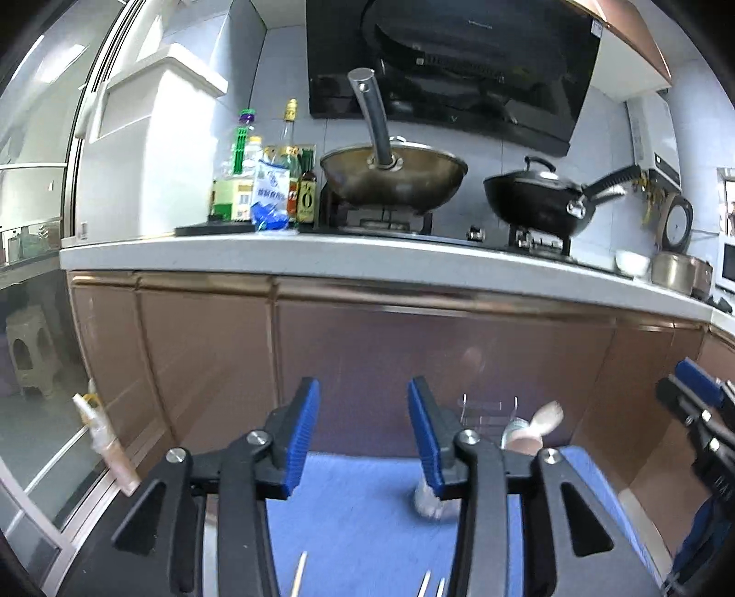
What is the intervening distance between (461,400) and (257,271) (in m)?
0.338

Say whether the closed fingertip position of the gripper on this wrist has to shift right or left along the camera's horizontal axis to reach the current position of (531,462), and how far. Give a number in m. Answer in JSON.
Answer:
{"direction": "right", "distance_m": 0.052}

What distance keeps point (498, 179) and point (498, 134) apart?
338 millimetres

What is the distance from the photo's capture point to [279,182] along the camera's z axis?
22.46 inches

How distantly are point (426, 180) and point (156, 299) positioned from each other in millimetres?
519

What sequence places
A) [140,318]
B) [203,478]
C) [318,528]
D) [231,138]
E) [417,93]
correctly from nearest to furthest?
1. [203,478]
2. [318,528]
3. [140,318]
4. [231,138]
5. [417,93]

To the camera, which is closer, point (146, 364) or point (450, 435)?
point (450, 435)

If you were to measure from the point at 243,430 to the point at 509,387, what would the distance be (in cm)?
44.2

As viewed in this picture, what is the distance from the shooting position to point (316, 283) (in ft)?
1.121

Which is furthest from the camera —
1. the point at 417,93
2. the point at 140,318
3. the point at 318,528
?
the point at 417,93

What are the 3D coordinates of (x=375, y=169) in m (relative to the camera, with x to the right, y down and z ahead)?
(0.021, -0.249, 0.458)

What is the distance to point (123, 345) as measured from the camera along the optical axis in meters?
0.386

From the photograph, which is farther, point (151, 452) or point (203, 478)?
point (151, 452)

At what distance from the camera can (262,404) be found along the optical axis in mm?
402

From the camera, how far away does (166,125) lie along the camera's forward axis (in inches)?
12.34

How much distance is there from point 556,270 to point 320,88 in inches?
31.10

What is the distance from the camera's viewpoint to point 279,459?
0.070 metres

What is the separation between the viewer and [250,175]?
1.623 ft

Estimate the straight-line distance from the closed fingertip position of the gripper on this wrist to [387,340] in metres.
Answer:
0.233

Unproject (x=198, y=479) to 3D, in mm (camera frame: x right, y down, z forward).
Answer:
(-49, 50, 61)

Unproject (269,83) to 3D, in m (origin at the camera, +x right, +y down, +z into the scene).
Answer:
(-0.334, -0.798, 0.715)

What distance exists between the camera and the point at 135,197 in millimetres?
310

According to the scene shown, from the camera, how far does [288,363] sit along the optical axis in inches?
14.86

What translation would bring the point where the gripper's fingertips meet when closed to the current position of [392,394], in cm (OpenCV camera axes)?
(4.2, 8.6, 25.7)

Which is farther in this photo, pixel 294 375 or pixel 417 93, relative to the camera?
pixel 417 93

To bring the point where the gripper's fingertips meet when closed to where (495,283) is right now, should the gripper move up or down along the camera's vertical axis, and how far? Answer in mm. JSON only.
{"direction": "up", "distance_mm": 68}

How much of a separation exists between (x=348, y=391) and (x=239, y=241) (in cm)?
25.1
